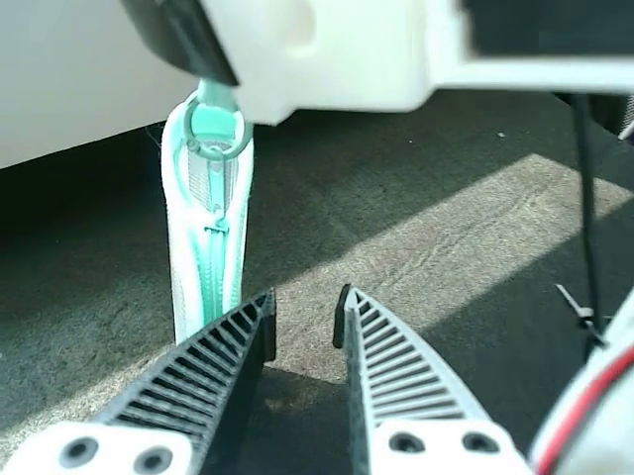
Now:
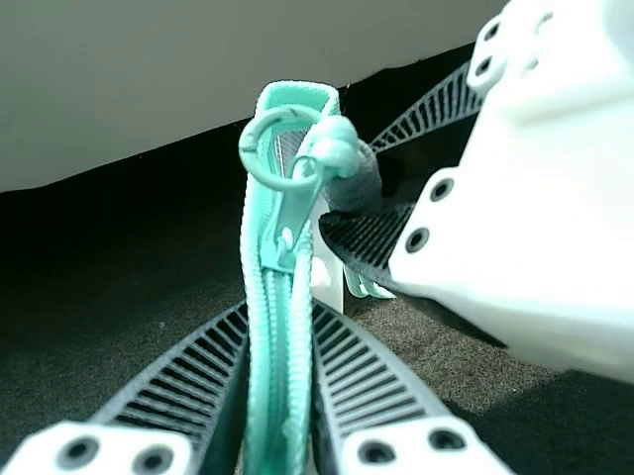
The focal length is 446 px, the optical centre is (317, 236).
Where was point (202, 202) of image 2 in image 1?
[47, 219]
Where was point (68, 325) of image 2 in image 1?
out of view
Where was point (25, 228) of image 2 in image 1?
out of view
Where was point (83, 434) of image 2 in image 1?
on the gripper
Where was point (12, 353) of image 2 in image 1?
out of view
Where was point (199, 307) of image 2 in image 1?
[42, 330]
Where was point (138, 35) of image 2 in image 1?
out of view
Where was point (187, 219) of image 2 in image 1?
[29, 238]
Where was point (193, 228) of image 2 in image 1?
[36, 247]
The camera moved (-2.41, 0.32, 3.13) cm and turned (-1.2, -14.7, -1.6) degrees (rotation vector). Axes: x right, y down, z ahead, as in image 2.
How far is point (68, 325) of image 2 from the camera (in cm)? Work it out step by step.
In image 1: out of view, so can't triangulate
Depth by eye ~ 35.3 cm
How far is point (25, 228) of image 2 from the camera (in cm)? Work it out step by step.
In image 1: out of view, so can't triangulate
Depth by eye ~ 42.4 cm
